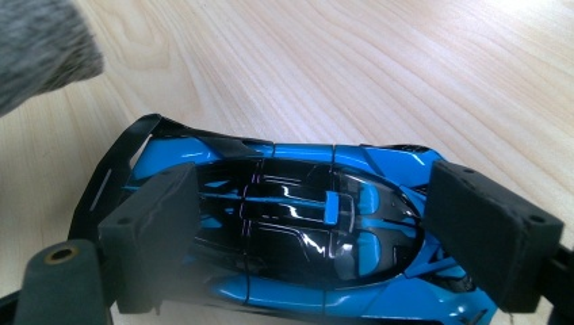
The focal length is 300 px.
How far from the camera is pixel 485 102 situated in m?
0.15

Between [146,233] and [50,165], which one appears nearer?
[146,233]

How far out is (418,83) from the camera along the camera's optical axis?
0.16 meters

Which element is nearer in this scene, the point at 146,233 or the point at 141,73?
the point at 146,233

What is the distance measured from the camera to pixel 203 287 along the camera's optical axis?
0.09 metres

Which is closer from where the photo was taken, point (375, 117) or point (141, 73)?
point (375, 117)

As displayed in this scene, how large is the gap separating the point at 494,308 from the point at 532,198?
0.07m

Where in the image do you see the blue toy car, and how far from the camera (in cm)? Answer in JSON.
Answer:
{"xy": [291, 224], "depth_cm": 9.2}

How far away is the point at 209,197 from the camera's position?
3.79 inches

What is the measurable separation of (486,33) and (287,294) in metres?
0.19

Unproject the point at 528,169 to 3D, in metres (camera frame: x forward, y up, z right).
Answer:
(0.131, -0.004, 0.109)

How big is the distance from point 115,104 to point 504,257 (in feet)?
0.64

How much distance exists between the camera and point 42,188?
149 mm

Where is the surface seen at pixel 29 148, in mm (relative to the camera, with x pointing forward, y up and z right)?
(164, 8, -144)

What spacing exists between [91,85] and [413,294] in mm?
208

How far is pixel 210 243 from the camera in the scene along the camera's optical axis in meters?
0.09

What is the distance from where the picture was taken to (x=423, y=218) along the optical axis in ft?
0.31

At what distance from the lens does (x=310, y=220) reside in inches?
3.63
